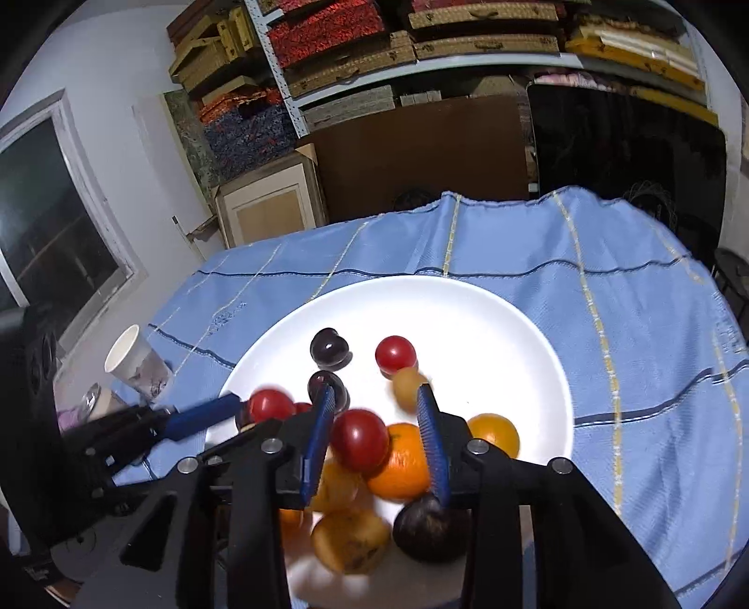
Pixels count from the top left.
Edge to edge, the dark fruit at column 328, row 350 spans 0.032 metres.
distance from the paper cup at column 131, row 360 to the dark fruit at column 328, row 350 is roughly 0.245 metres
